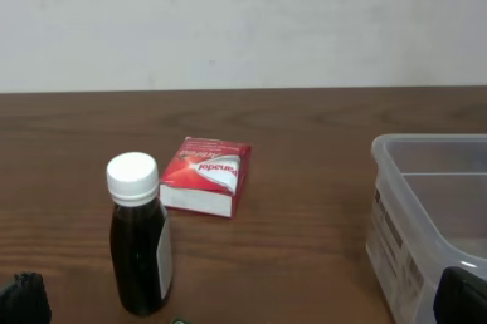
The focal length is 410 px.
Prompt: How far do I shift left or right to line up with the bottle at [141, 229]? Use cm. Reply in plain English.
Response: Laterally, the bottle at [141, 229] lies away from the gripper tips by 5.5 cm to the left.

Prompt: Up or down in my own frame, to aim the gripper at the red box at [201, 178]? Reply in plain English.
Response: For pointing at the red box at [201, 178], the required vertical shift in the gripper's frame is down.

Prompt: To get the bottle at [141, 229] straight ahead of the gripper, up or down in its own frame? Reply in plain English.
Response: In the gripper's own frame, the vertical direction toward the bottle at [141, 229] is down.

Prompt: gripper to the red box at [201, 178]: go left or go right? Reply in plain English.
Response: Relative to the end effector, the red box at [201, 178] falls on the left.

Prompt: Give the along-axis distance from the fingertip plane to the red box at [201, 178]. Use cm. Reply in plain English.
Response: The axial distance from the jaws to the red box at [201, 178] is 24.5 cm.

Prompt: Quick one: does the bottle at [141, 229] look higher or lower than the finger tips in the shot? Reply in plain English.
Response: In the shot, the bottle at [141, 229] appears higher than the finger tips.

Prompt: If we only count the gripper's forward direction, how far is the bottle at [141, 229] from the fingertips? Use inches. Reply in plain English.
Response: The gripper's remaining advance to be level with the bottle at [141, 229] is 5.1 in.

